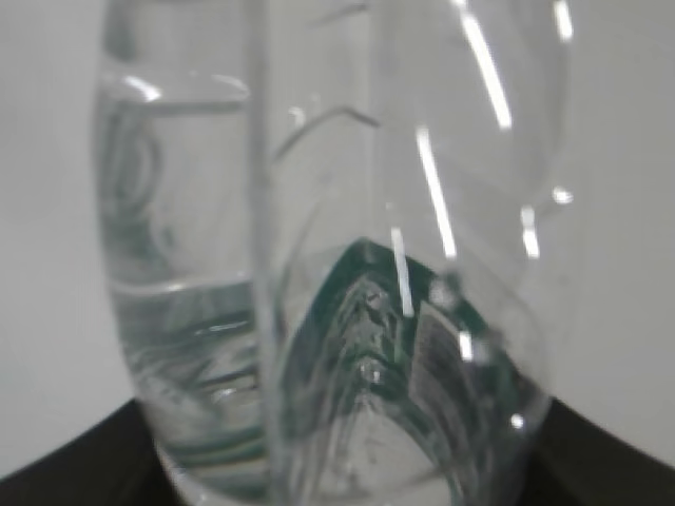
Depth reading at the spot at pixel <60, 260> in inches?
13.4

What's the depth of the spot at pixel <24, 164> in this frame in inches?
12.1

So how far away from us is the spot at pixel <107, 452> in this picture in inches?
2.8

